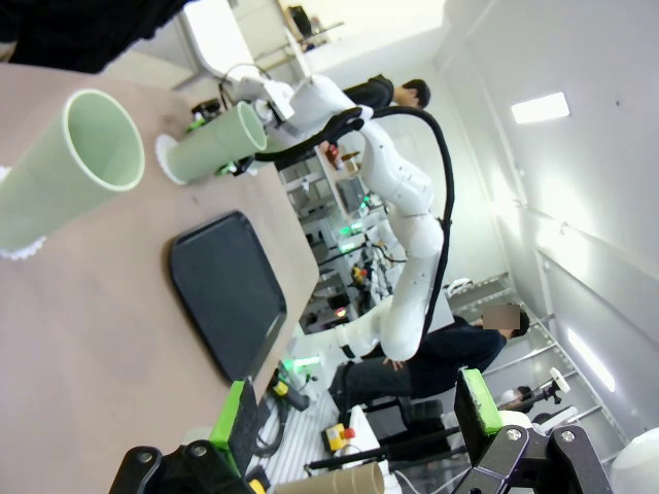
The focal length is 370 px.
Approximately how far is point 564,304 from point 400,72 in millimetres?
3866

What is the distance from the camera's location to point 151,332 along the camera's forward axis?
45.4 cm

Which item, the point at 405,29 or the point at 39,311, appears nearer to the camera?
the point at 39,311

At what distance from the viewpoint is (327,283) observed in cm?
279.8

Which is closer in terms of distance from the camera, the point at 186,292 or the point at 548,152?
the point at 186,292

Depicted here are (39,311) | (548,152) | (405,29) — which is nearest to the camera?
(39,311)

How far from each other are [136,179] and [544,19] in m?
3.388

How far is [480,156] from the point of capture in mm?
4839

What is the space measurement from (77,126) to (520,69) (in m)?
3.889

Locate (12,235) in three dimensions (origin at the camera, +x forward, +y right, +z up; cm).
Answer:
(25.0, -27.7, 1.7)

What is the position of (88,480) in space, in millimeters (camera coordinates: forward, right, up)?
(256, -223, -214)

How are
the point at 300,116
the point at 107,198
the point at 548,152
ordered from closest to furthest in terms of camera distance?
the point at 107,198 < the point at 300,116 < the point at 548,152

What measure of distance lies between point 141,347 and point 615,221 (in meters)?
3.405

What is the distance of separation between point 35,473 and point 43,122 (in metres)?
0.402

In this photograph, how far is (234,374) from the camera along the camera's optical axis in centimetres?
57.3

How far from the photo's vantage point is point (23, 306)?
276 mm

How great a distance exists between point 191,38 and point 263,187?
569 millimetres

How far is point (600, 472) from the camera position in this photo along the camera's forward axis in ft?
0.202

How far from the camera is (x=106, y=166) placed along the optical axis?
0.895 feet

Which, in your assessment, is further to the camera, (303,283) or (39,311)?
(303,283)

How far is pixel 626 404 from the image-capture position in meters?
2.751

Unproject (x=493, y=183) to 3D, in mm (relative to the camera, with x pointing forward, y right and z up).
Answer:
(4765, 2377, 987)

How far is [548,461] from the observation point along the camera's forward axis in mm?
76
